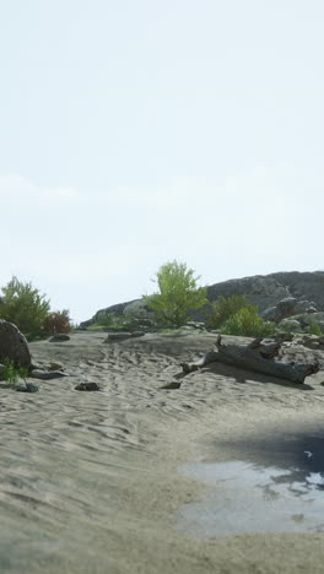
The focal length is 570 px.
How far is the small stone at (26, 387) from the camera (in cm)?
899.2
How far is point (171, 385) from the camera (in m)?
10.08
